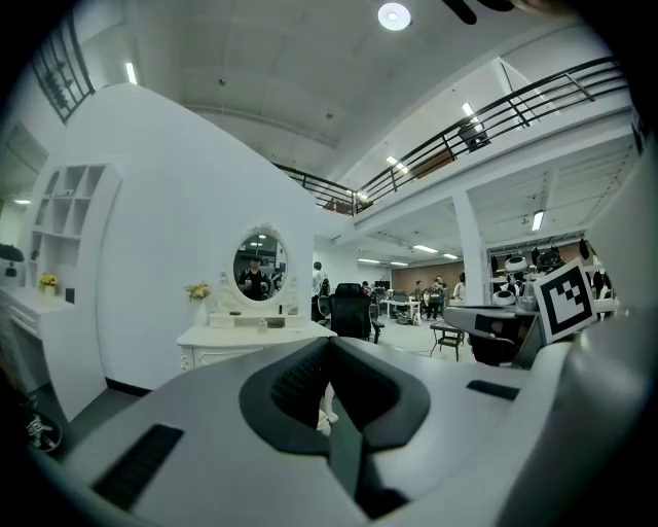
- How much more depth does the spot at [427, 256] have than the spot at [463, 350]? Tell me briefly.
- Around 3.66 m, I think.
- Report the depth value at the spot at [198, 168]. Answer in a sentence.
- The camera is 1.04 m from the spot at [198, 168].
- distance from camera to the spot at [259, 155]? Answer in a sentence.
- The spot at [259, 155] sits about 1.35 m away.
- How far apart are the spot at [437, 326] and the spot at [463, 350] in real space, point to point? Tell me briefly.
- About 0.85 m, straight-line.
